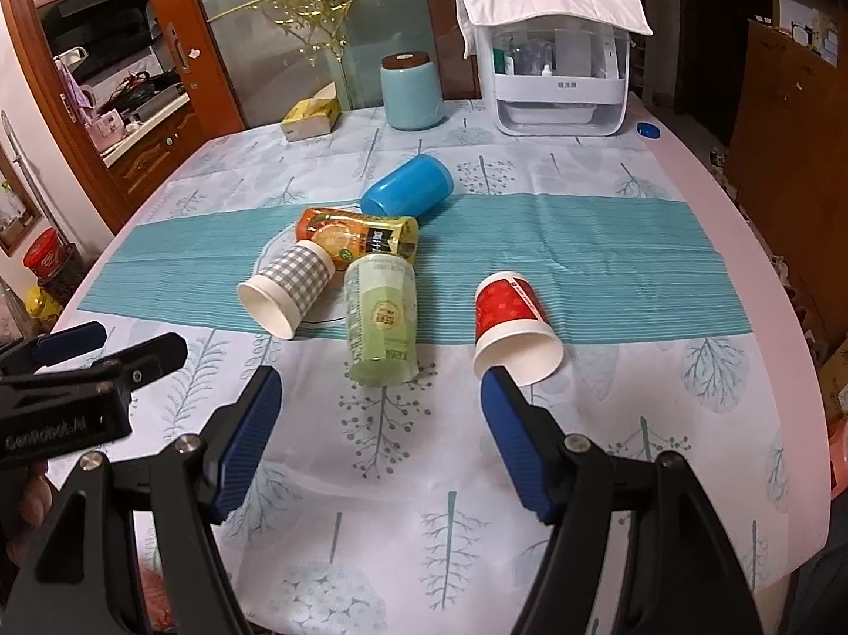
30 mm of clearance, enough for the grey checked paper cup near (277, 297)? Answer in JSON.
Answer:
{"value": false}
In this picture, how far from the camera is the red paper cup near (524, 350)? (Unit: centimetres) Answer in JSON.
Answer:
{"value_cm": 26.8}
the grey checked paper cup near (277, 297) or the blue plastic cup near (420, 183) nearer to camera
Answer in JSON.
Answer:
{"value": "grey checked paper cup"}
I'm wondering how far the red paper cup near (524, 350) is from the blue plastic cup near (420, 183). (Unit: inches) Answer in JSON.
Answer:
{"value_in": 9.1}
